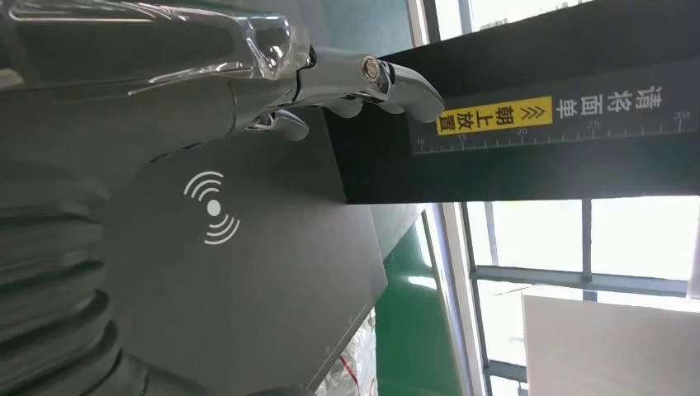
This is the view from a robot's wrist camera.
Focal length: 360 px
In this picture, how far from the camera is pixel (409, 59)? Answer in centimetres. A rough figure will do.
Roughly 31 centimetres from the viewpoint.
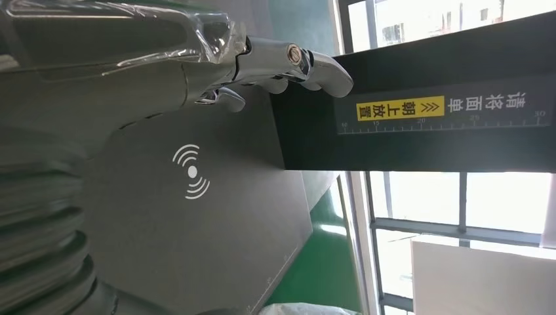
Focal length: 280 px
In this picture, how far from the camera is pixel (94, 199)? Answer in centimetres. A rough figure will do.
Roughly 19 centimetres from the viewpoint.
